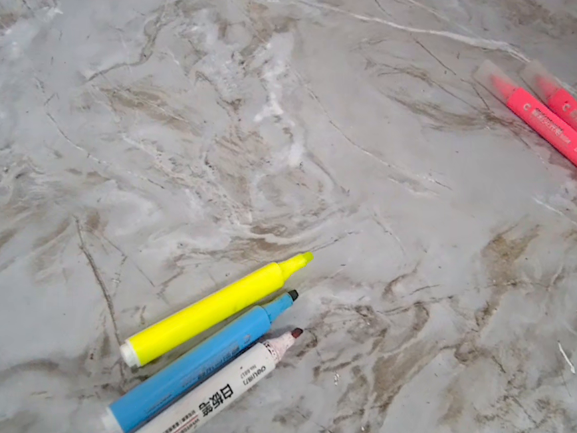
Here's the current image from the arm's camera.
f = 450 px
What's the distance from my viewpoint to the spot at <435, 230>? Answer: 0.314 m.
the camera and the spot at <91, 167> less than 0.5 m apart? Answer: Yes.
